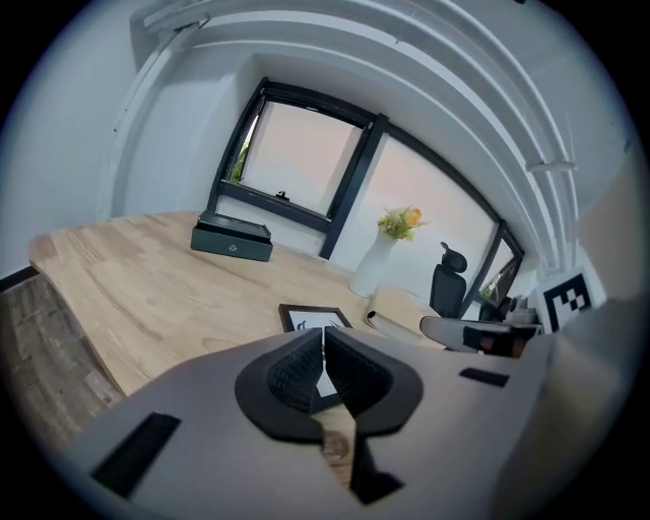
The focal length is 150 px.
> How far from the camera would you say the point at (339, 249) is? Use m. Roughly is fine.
about 1.13 meters
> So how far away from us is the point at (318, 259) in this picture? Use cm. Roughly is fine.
about 76 centimeters
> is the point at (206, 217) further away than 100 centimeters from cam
nope
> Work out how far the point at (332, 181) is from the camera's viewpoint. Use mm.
about 1075 millimeters
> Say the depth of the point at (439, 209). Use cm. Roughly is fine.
about 108 centimeters
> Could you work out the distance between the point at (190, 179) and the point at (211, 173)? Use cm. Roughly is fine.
about 19 centimeters
